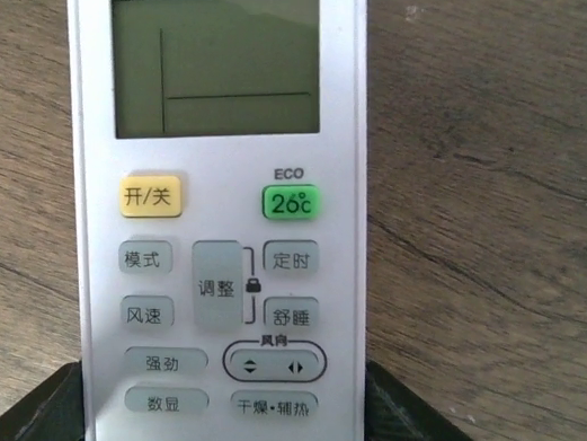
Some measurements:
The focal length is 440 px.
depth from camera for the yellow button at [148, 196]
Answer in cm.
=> 8.2 cm
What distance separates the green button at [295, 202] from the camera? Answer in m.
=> 0.080 m
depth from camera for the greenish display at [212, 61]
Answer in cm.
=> 8.0 cm
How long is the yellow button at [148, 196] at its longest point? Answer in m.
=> 0.012 m
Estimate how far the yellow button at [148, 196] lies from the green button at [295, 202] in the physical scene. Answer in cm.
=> 2.7 cm
